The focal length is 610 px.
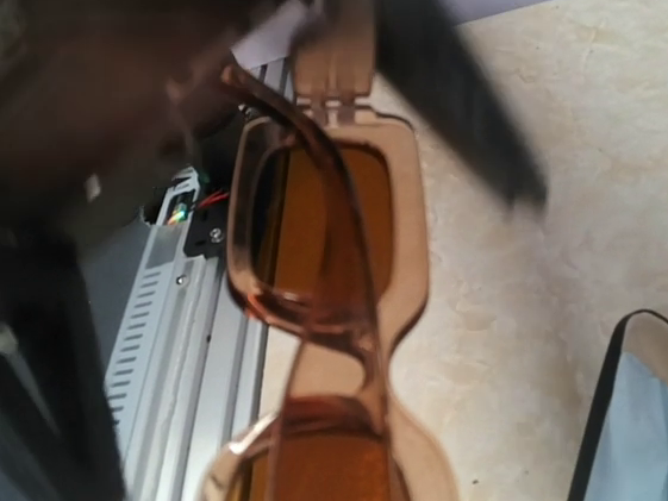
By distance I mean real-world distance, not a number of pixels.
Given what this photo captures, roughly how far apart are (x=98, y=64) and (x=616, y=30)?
0.53m

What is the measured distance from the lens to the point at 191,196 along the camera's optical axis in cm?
56.9

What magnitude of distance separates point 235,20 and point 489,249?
11.71 inches

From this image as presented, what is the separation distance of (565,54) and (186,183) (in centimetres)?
38.0

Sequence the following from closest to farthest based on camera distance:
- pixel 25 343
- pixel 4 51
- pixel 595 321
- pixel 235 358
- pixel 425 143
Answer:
pixel 4 51, pixel 25 343, pixel 595 321, pixel 235 358, pixel 425 143

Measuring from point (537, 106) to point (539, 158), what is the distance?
6.8cm

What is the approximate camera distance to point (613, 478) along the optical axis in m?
0.24

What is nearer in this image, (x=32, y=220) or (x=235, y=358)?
(x=32, y=220)

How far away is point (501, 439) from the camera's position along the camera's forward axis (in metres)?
0.31

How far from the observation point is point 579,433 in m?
0.29

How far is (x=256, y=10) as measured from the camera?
5.29 inches

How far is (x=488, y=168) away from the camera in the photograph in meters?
0.09

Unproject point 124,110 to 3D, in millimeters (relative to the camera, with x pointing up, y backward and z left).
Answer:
(32, -132, 48)

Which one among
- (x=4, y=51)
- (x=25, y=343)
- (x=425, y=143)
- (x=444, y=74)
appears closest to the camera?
(x=444, y=74)

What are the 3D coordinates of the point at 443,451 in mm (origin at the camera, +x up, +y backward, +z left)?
(-107, -313, -59)

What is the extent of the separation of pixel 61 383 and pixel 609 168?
389mm

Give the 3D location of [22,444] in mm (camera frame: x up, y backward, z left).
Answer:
(-35, -98, 55)

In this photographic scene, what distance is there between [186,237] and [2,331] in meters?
0.39

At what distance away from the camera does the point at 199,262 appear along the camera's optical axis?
1.614 feet

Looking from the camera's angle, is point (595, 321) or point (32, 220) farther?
point (595, 321)

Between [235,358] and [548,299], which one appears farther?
[235,358]

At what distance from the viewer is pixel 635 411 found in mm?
252

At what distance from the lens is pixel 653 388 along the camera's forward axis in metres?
0.27
